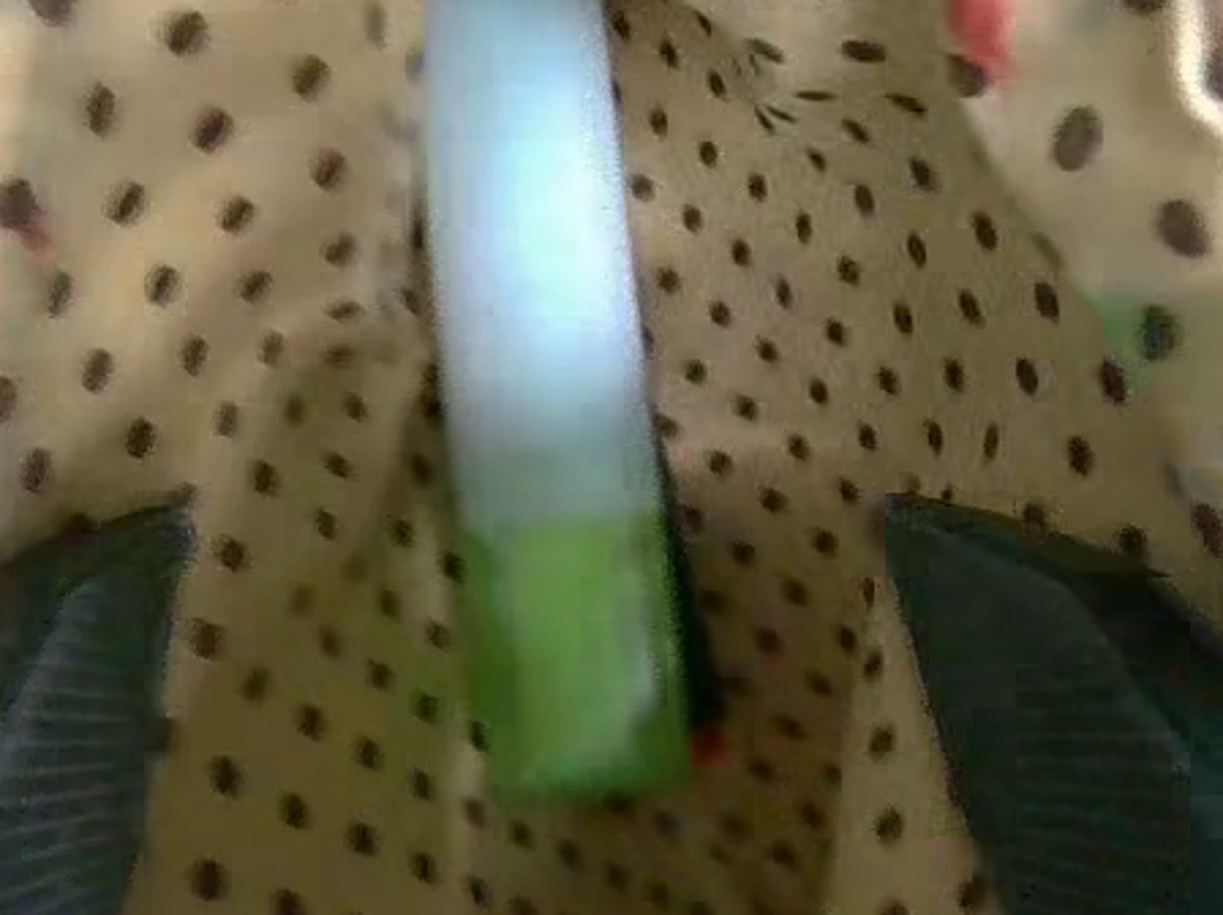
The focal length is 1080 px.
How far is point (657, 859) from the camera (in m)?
0.142
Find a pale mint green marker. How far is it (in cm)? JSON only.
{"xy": [548, 499], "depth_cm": 13.3}
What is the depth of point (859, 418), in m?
0.139
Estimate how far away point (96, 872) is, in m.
0.074
